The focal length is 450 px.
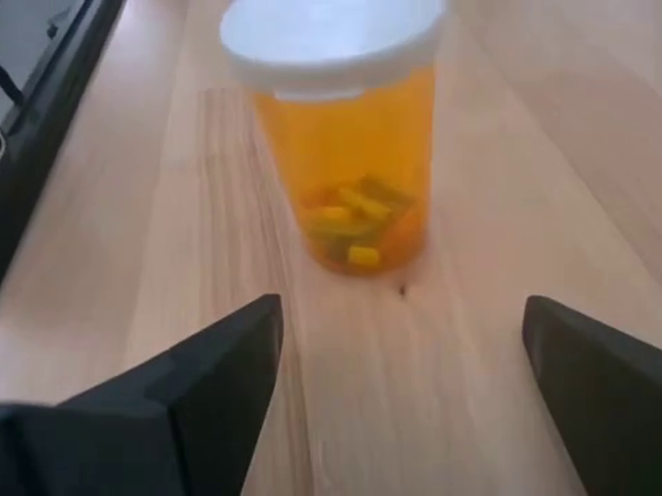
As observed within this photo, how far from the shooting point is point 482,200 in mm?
135

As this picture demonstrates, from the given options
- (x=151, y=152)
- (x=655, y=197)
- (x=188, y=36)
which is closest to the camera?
(x=655, y=197)

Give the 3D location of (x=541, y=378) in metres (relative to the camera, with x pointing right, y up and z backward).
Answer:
(0.046, -0.029, -0.095)

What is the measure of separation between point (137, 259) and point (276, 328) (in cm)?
6.4

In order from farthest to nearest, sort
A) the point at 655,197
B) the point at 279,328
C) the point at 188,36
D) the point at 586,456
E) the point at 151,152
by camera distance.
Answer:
the point at 188,36 > the point at 151,152 > the point at 655,197 > the point at 279,328 > the point at 586,456

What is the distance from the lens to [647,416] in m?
0.064

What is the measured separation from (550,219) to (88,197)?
6.18 inches

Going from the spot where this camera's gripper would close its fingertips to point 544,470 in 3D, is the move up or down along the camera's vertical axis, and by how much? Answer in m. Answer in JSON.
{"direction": "down", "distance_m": 0.026}

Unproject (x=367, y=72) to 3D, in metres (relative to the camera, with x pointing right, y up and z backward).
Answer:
(0.007, 0.031, -0.079)

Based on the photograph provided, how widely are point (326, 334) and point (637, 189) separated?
103 mm

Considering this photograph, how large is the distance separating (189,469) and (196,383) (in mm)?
11

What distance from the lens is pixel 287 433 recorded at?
9.8 cm

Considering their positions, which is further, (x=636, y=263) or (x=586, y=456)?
(x=636, y=263)

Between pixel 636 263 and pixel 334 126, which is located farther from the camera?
pixel 636 263

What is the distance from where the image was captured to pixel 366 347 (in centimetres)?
10.9

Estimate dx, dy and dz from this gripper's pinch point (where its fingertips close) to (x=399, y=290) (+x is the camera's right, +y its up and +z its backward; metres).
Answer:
(0.000, 0.007, -0.010)

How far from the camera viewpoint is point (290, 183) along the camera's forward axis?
10.5 cm

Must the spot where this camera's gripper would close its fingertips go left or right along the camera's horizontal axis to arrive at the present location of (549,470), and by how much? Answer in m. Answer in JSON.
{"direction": "right", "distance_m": 0.025}

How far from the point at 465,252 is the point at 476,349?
0.030m

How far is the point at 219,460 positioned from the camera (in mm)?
72

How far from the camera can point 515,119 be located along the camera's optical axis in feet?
0.520

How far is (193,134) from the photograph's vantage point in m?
0.183

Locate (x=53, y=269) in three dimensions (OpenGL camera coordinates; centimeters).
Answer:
(-8.6, -0.7, -14.4)

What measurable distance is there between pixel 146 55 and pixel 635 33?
0.778 ft

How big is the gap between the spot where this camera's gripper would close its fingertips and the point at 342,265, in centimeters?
2.3

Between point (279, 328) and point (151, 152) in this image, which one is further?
point (151, 152)

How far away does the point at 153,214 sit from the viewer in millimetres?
154
